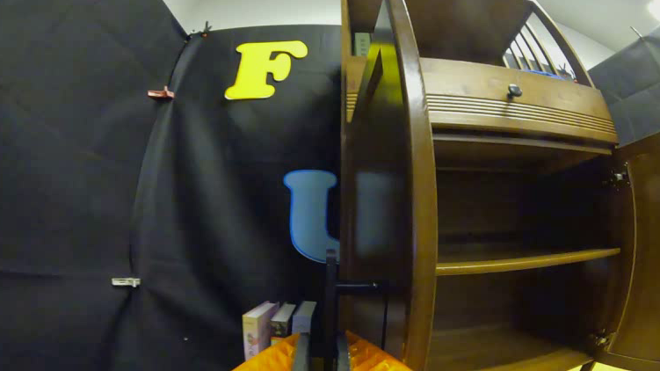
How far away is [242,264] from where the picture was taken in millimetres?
797

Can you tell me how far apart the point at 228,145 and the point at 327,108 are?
362 mm

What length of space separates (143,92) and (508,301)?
4.582 feet

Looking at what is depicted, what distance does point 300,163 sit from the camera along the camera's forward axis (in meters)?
0.879

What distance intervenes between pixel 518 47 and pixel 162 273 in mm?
1447

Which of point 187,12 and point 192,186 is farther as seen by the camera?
point 187,12

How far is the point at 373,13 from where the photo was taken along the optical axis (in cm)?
71.0

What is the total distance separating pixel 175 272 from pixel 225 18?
1.488 meters

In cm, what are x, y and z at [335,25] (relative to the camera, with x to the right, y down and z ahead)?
(2.7, -80.8, 105.9)

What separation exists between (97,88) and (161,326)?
844 mm

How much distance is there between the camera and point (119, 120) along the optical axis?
63.7 centimetres

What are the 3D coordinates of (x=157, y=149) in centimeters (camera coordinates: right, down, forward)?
(-57.5, -14.3, 81.0)

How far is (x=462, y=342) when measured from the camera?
0.606 meters

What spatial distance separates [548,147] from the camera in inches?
15.02

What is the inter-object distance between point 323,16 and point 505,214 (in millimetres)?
1300

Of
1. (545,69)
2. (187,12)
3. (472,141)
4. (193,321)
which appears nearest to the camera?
(472,141)

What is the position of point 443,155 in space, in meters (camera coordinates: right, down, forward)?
(0.225, -0.070, 0.524)

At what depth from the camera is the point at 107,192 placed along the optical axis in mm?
594

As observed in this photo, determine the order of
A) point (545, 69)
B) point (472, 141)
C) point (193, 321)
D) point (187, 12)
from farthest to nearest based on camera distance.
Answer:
point (187, 12), point (193, 321), point (545, 69), point (472, 141)

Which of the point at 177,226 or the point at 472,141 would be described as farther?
the point at 177,226

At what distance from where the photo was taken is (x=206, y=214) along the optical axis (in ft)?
2.703

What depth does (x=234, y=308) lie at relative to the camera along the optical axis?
760 millimetres

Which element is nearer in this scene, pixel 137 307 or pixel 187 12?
pixel 137 307
